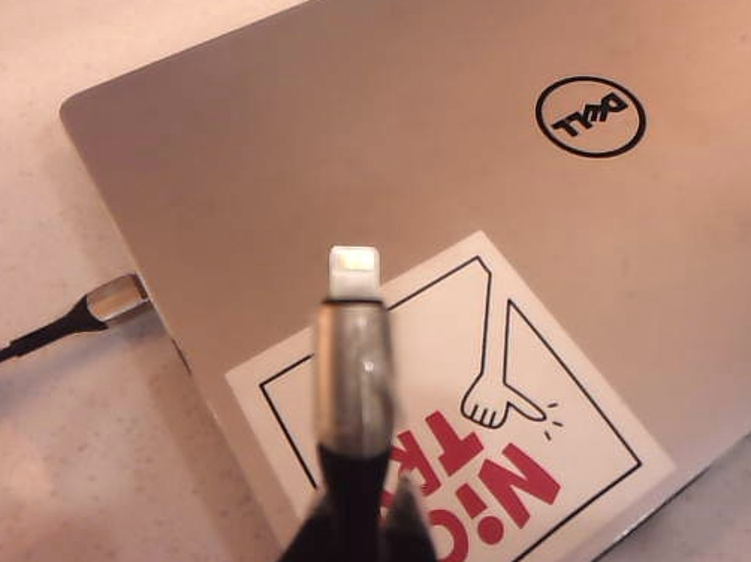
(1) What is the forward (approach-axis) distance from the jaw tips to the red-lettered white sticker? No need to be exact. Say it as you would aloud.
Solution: seven centimetres
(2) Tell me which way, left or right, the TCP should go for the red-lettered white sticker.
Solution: right
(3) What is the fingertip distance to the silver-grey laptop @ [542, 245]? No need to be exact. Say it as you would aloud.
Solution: fourteen centimetres
